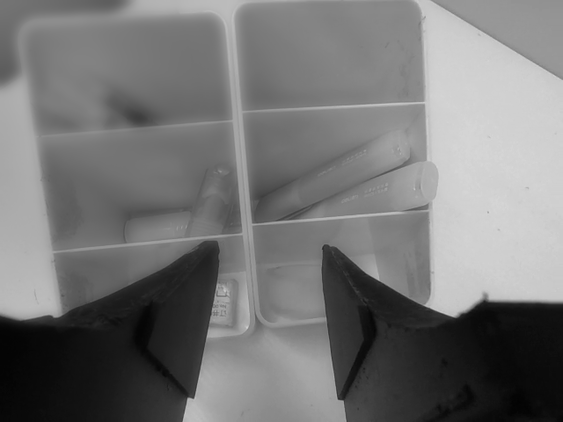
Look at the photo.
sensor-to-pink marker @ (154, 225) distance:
9.7 inches.
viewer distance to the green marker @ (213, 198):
8.0 inches.
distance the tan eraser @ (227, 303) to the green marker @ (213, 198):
2.9 inches.
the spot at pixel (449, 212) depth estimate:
10.8 inches.
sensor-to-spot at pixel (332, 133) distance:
7.3 inches.
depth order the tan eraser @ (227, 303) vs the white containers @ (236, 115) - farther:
The tan eraser.
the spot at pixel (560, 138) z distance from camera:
11.9 inches.
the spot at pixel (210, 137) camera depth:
6.8 inches.
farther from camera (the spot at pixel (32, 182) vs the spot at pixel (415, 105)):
The spot at pixel (32, 182).
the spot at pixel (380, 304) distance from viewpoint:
3.3 inches.
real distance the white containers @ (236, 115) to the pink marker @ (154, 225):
4.9 inches.
